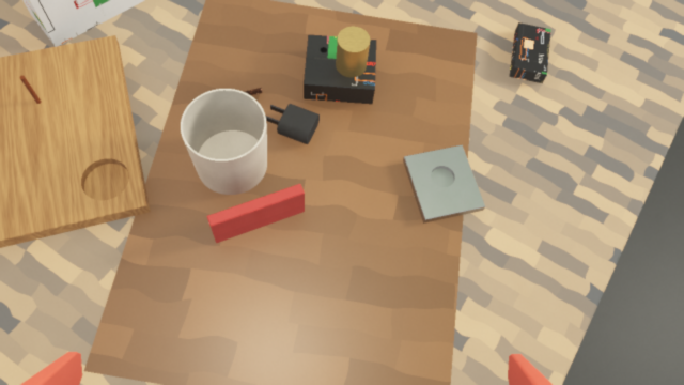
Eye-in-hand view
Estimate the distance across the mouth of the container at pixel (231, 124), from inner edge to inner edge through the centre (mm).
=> 64mm
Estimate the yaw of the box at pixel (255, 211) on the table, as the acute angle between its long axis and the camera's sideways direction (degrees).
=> 23 degrees
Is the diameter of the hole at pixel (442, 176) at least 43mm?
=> Nope
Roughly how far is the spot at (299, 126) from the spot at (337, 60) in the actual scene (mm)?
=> 70mm
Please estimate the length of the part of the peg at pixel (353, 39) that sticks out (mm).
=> 36mm
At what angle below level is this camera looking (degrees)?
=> 64 degrees
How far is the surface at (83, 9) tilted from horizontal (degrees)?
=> 90 degrees
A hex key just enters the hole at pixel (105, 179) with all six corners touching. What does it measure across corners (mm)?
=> 39mm
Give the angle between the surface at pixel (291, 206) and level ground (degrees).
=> 90 degrees
